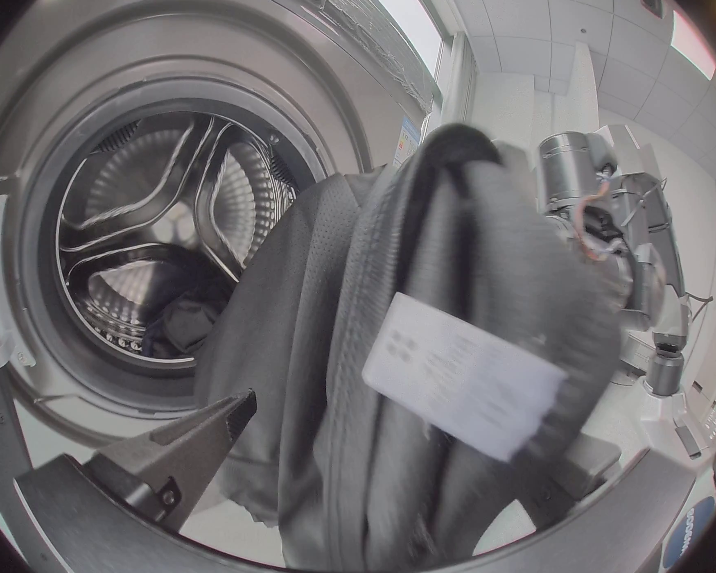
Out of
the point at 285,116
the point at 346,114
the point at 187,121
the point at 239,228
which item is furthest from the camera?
the point at 239,228

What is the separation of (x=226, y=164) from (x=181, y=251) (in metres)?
0.199

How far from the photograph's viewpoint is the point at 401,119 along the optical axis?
259 millimetres

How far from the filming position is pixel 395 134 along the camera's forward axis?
262 millimetres

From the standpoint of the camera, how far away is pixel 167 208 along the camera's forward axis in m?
0.288

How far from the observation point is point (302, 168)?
19.9cm

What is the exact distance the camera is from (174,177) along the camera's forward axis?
0.274m

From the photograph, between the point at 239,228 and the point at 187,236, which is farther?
the point at 239,228

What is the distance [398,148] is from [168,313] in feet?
1.311

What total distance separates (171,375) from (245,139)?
18.27 inches

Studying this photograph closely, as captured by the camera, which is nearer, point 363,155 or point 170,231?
point 363,155

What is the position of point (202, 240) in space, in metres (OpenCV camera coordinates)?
(-0.315, -0.095, 0.366)

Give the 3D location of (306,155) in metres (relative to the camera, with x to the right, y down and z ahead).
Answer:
(-0.050, -0.128, 0.184)

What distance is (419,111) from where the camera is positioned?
0.915 feet

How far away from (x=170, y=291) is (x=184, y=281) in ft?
0.125

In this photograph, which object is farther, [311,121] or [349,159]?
[349,159]

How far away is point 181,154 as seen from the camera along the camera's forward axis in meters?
0.270

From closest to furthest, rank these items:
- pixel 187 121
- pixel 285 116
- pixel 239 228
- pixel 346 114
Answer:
1. pixel 285 116
2. pixel 346 114
3. pixel 187 121
4. pixel 239 228

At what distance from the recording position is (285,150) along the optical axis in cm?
18.4

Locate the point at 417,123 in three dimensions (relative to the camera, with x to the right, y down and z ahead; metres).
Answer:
(0.099, -0.268, 0.290)

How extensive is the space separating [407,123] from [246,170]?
35.0cm

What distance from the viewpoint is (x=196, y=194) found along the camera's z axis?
1.037ft

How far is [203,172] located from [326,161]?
0.287 metres
